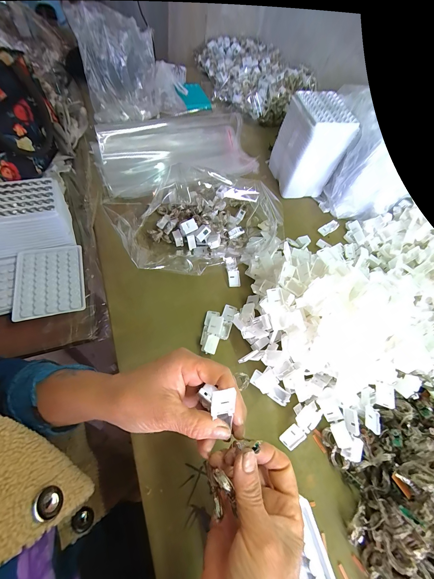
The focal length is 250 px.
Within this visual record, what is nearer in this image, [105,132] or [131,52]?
[105,132]

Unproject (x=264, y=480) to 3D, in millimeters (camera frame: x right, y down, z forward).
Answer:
(42, 171, 219)

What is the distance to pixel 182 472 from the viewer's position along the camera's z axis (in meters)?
0.273

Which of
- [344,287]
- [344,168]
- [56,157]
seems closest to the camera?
[344,287]

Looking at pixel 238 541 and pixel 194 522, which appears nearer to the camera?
pixel 238 541

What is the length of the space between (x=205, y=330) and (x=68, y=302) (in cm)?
21.5

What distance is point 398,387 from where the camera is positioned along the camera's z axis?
1.046 ft

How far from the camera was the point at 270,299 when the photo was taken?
0.322m

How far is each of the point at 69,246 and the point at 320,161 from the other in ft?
1.641

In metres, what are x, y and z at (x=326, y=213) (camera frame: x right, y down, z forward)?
(0.245, -0.171, 0.551)

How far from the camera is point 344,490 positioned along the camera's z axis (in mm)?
287

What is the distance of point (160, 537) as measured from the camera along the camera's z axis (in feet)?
0.802

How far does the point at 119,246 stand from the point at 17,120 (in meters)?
0.318

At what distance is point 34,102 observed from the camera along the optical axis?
485mm

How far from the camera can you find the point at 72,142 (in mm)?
536

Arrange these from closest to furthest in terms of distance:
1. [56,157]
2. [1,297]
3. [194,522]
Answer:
[194,522], [1,297], [56,157]

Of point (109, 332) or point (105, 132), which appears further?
point (105, 132)

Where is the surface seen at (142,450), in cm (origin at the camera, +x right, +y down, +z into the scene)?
(-8.4, 18.3, 27.8)

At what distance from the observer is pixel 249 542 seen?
0.166m

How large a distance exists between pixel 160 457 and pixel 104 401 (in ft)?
0.390

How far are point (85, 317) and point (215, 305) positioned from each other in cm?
20.5

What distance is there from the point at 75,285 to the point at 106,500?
30.4cm

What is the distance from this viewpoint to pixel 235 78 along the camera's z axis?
0.702 meters
